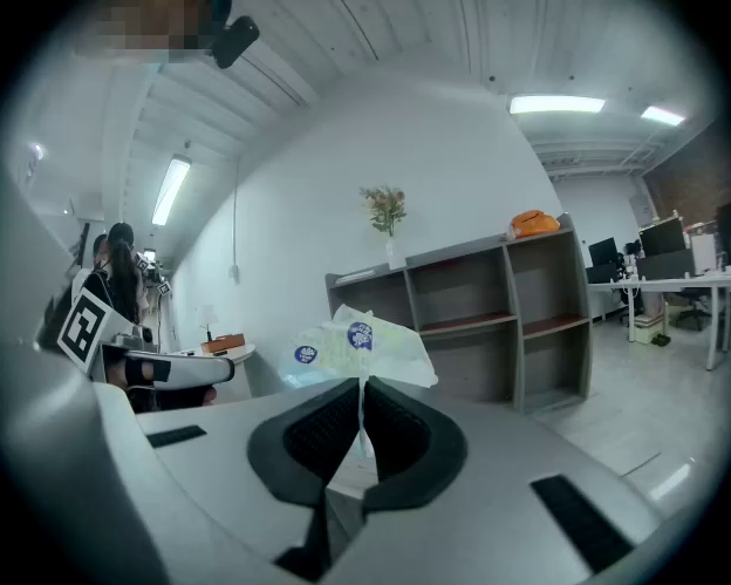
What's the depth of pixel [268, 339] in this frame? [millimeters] 1079 millimeters.
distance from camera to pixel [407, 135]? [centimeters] It's roughly 67.8 centimeters from the lens.
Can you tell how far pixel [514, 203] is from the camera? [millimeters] 509 millimeters from the camera.
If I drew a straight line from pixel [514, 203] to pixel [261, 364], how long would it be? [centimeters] I'd say 168.8 centimeters.
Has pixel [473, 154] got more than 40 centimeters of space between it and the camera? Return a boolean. True
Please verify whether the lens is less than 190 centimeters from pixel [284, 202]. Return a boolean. True
